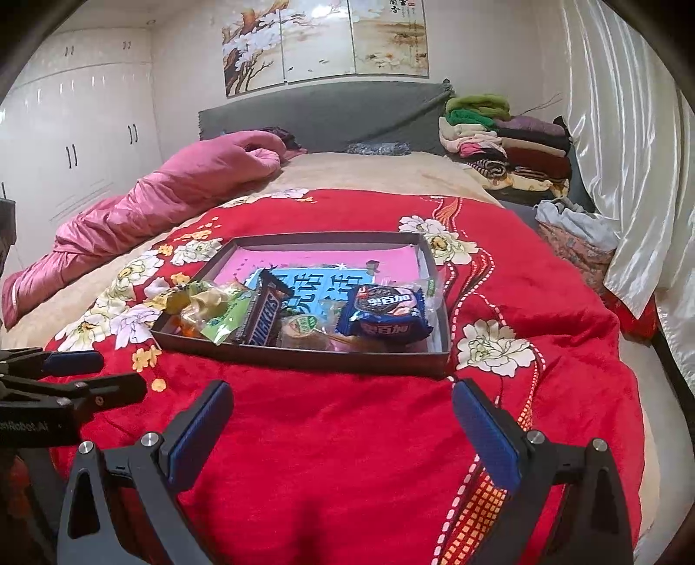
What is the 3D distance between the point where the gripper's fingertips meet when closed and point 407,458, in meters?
0.084

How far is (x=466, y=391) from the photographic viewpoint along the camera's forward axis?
9.3 centimetres

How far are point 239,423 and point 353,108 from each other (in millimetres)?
2166

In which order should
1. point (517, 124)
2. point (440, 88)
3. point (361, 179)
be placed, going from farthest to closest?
point (440, 88) → point (517, 124) → point (361, 179)

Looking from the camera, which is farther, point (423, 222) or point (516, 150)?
point (516, 150)

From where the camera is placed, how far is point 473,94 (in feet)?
4.600

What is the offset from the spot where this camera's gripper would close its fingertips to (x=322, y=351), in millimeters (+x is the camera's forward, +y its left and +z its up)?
(75, 18, 0)

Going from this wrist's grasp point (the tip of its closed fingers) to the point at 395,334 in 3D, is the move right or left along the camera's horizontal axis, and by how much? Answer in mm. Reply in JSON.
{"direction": "right", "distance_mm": 36}

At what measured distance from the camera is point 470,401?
3.50 inches

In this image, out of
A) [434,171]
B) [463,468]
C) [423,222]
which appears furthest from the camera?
[434,171]

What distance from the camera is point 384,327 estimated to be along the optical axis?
0.630 ft

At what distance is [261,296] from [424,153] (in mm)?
1807

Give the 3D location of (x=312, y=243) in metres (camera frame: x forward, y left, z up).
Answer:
(0.398, 0.049, 0.092)

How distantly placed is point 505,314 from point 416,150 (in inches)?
74.90

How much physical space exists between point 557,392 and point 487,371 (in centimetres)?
8.0

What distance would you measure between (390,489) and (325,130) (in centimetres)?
217.9

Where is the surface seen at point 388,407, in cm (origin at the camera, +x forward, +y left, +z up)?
(18.9, -3.3, -7.8)

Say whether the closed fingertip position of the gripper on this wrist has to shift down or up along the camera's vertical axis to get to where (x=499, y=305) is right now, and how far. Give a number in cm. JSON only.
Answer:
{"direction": "up", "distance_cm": 3.5}

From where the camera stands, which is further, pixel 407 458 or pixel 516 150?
pixel 516 150

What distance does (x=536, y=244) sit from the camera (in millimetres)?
381

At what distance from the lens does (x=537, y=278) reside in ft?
0.930

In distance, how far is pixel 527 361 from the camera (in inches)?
7.90

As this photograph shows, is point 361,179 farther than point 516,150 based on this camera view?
No

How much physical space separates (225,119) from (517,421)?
2630 mm

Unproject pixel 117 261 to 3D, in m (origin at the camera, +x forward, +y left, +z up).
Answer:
(0.536, 0.633, 0.118)

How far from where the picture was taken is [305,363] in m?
0.213

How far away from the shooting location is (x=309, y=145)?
5.962ft
